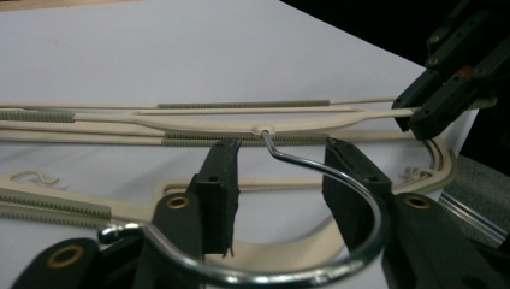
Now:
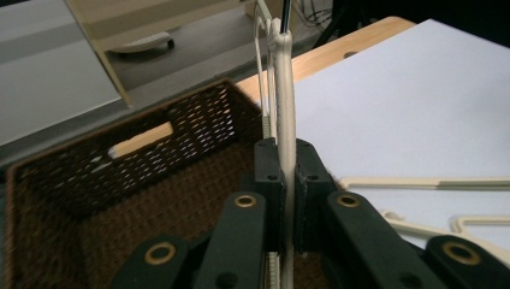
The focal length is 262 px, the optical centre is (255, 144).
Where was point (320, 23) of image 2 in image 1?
hidden
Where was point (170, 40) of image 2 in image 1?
out of view
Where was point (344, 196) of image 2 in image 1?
on the gripper
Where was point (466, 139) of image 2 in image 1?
[241, 87]
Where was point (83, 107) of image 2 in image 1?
out of view
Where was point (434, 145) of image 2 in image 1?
[194, 91]
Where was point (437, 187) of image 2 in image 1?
[163, 140]
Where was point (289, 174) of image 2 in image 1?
moved
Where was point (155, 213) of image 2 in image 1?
out of view
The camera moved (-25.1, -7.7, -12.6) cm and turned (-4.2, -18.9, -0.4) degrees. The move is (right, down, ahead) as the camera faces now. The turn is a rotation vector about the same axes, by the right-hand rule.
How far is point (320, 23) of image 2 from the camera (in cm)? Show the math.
In image 1: hidden, so can't triangulate
Depth by eye ≈ 190.2 cm
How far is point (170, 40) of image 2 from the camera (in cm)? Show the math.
In image 1: out of view, so can't triangulate
Depth by eye ≈ 181.3 cm
